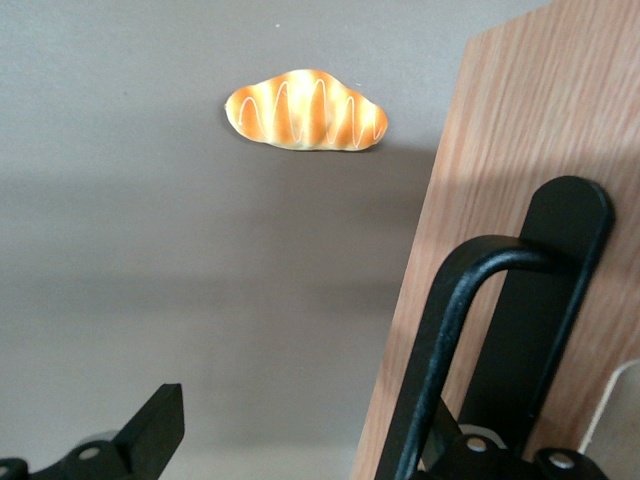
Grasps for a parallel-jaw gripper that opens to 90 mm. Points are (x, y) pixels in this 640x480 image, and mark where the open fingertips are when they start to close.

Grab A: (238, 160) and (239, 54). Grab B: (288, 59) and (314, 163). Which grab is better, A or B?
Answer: B

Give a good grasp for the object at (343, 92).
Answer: [[307, 161], [308, 58]]

